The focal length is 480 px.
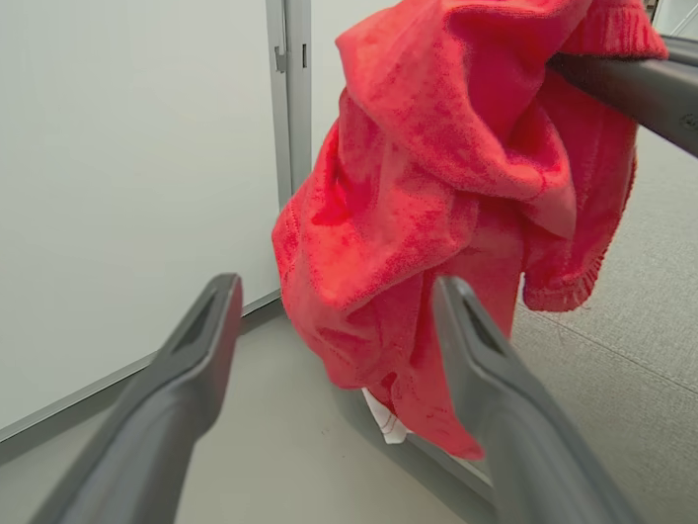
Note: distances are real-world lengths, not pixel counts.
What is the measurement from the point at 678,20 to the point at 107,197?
4.291 metres

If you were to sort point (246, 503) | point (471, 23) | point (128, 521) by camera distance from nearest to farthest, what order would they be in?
point (128, 521) → point (471, 23) → point (246, 503)

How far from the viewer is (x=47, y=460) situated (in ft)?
2.285

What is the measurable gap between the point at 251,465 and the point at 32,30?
2.087 feet

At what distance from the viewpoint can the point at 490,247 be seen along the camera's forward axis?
18.6cm

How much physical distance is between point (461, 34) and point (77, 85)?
58.4cm

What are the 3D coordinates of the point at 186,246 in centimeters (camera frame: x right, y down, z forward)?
(-26.6, -2.5, 77.9)

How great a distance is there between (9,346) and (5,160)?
0.260 meters

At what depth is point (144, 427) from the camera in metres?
0.072

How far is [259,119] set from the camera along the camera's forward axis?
31.06 inches

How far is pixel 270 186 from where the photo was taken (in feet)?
2.799

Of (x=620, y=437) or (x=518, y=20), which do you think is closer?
(x=518, y=20)

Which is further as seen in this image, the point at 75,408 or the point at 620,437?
the point at 75,408

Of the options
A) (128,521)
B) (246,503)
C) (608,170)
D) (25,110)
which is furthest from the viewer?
(246,503)

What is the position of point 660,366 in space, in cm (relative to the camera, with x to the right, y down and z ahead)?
(27.4, 9.2, 42.1)

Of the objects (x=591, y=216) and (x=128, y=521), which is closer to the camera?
(x=128, y=521)

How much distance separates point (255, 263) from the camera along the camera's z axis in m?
0.896

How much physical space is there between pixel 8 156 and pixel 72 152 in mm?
75

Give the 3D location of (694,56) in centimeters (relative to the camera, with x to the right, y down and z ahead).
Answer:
(12.9, -7.7, 18.6)

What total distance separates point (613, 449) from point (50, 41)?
2.413 ft

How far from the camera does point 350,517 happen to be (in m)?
0.643

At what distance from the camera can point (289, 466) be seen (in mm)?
708

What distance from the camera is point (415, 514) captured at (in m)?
0.649
